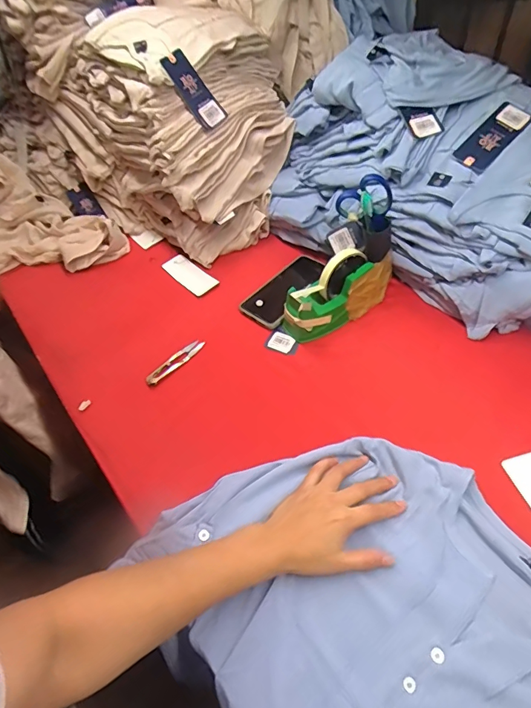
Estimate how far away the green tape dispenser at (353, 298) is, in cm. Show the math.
Edges: (285, 332), (390, 255)
Physical size ~ 19.3 cm
Size in pixels = sqrt((390 - 285)**2 + (332 - 255)**2) = 130 px
Focal length ~ 430 px
Distance = focal length * physical size / size in pixels = 430 * 19.3 / 130 = 63.8 cm
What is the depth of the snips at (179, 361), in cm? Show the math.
Edges: (146, 384), (204, 341)
Physical size ~ 10.6 cm
Size in pixels = sqrt((204 - 146)**2 + (384 - 341)**2) = 72 px
Distance = focal length * physical size / size in pixels = 430 * 10.6 / 72 = 63.3 cm
